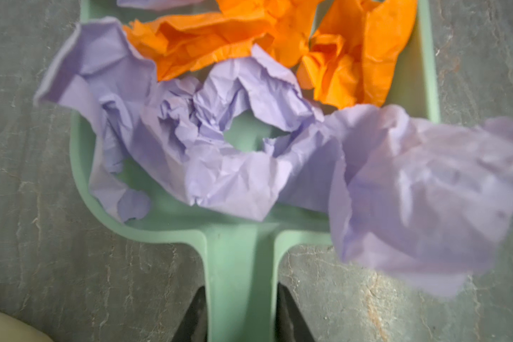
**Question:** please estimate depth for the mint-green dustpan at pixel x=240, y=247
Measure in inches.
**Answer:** 3.4 in

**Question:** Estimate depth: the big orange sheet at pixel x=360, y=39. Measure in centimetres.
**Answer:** 8.9 cm

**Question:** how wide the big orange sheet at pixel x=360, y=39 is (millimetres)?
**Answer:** 32 mm

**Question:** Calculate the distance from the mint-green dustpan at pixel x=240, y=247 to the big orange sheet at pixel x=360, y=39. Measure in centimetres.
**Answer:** 8.5 cm

